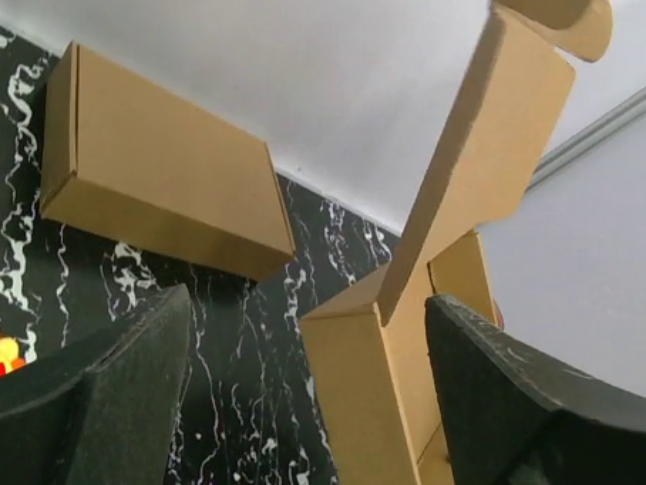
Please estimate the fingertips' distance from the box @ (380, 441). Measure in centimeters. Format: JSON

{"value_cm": 23.6}

